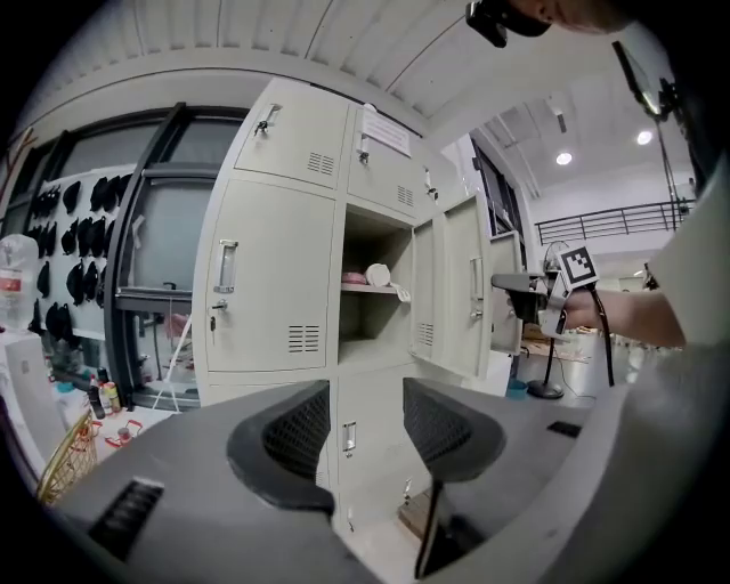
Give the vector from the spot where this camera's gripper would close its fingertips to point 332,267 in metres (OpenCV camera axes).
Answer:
(-0.084, -0.115, 0.294)

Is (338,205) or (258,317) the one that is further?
(338,205)

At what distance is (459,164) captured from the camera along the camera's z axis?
5.306ft

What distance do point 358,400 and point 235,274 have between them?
17.04 inches

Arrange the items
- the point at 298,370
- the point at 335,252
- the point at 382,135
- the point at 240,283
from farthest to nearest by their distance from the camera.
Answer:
the point at 382,135
the point at 335,252
the point at 298,370
the point at 240,283

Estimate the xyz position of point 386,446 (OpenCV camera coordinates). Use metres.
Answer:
(0.073, 0.520, 0.469)

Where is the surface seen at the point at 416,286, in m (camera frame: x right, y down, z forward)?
(0.167, -0.021, 0.535)

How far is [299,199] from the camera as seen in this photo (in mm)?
366

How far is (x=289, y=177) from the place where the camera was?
0.353 metres

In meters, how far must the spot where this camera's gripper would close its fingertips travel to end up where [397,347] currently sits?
0.474

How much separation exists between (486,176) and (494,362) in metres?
4.330

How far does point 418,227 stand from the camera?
0.533 m

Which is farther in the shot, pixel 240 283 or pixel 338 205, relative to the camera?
pixel 338 205

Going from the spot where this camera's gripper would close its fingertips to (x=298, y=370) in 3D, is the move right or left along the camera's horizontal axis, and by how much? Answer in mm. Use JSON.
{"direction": "left", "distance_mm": 158}

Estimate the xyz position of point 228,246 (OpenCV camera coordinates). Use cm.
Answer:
(-27.9, -9.6, 29.4)

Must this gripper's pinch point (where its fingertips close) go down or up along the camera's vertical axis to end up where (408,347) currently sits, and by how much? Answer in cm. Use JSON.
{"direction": "down", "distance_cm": 11.6}

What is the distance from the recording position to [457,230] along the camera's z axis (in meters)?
0.404

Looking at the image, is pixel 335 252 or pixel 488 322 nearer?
pixel 488 322

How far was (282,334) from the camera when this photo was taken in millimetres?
345

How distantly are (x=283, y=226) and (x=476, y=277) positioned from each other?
0.452 m

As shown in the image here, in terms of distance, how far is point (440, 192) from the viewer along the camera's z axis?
0.634m

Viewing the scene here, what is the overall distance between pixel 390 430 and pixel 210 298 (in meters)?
0.626

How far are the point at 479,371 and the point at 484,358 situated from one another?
0.030m

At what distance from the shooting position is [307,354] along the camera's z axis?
370 mm

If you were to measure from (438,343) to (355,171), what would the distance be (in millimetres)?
540

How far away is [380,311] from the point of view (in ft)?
2.331

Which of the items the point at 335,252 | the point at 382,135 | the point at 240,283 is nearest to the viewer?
the point at 240,283
